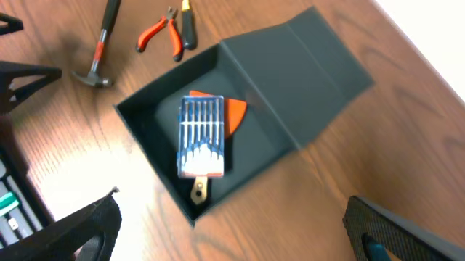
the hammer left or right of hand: Left
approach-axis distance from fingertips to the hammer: 0.32 m
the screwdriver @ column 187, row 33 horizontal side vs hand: Left
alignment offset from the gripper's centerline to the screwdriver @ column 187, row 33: 0.08 m left, 0.05 m up
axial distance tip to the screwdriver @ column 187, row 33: 0.39 m
